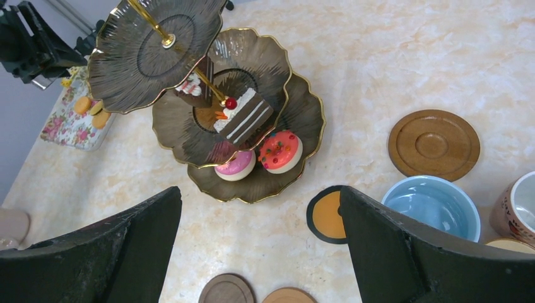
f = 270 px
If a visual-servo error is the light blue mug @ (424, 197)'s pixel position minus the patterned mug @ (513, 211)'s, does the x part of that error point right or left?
Left.
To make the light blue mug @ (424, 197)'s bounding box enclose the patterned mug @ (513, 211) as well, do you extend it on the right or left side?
Right.
